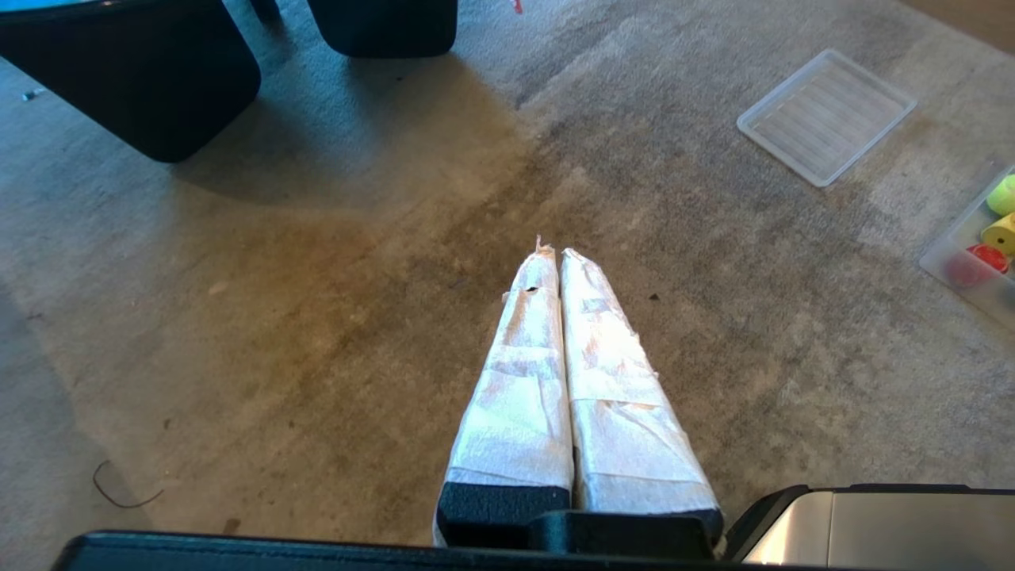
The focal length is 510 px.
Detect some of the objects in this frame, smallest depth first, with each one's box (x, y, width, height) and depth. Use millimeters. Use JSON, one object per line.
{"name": "red toy", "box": [945, 243, 64, 45], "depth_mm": 699}
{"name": "yellow spool", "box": [981, 214, 34, 42], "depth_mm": 725}
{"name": "clear plastic container", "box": [919, 167, 96, 164], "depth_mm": 725}
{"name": "green ball", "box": [986, 174, 29, 43], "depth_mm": 739}
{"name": "black plastic bin", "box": [0, 0, 261, 163], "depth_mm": 741}
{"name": "clear plastic container", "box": [737, 49, 180, 138], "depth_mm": 864}

